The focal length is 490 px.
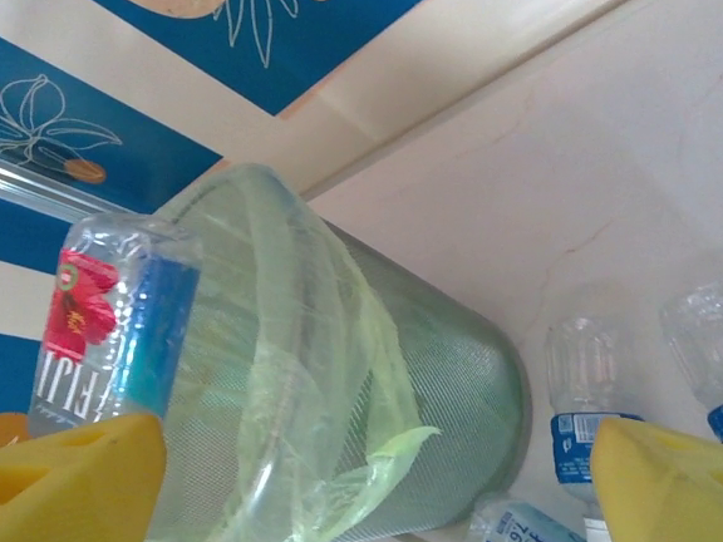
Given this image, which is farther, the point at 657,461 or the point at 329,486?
the point at 329,486

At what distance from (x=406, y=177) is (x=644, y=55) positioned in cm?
29.2

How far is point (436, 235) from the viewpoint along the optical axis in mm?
572

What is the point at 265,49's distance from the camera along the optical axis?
22.74 inches

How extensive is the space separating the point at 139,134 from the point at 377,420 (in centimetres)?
62.0

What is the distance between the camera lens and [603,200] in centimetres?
44.3

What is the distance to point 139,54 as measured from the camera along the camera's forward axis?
23.03 inches

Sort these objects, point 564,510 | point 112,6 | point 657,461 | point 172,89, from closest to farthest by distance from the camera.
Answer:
point 657,461, point 564,510, point 112,6, point 172,89

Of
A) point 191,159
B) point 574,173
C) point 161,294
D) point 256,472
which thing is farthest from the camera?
point 191,159

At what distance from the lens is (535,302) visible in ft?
1.500

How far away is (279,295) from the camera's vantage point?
0.746ft

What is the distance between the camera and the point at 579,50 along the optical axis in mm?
515

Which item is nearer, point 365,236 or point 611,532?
point 611,532

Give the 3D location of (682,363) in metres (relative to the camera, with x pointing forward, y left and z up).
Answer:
(0.357, -0.237, -0.068)

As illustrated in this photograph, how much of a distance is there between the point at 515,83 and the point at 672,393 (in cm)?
37.4

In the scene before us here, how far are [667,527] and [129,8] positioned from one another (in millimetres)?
632

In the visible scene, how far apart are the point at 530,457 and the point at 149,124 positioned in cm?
63.5

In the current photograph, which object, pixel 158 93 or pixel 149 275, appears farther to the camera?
pixel 158 93

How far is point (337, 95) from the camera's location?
0.641m

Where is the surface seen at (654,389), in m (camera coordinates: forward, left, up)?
(0.366, -0.221, -0.090)

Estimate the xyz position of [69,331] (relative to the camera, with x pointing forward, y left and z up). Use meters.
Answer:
(0.232, 0.136, -0.028)

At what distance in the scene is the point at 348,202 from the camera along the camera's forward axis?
71.3cm
